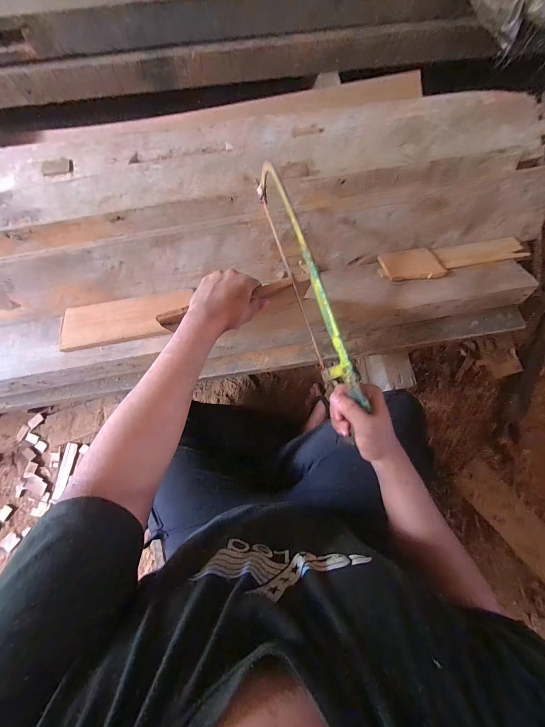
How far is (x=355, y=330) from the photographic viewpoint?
560 millimetres

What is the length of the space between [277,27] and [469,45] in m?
0.531

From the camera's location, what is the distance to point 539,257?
3.003 ft

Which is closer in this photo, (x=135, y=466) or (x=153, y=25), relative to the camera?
(x=135, y=466)

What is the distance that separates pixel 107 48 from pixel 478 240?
1024 mm

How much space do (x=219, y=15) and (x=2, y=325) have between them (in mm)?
883

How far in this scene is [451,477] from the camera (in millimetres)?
806

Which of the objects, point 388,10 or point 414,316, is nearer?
point 414,316

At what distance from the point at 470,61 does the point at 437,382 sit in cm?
92.7

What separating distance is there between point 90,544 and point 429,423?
2.805 ft

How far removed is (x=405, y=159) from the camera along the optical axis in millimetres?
610

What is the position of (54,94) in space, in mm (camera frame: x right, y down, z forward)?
(-599, -738, 765)

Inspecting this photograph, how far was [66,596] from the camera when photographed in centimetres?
22.6

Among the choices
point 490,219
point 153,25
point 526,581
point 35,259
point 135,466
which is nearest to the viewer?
point 135,466

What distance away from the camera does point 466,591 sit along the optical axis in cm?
34.2

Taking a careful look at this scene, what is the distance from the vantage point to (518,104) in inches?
25.27

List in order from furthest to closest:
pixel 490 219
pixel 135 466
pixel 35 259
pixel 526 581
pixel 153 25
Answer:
pixel 526 581
pixel 153 25
pixel 490 219
pixel 35 259
pixel 135 466

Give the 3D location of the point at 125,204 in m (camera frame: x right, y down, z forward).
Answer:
(-0.314, -0.338, 0.594)

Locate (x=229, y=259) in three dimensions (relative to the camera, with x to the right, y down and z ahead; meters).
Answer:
(-0.086, -0.206, 0.554)

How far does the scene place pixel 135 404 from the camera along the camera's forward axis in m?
0.319

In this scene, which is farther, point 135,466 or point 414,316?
point 414,316

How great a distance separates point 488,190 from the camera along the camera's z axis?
56.9cm

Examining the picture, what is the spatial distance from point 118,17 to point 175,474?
1.073 meters
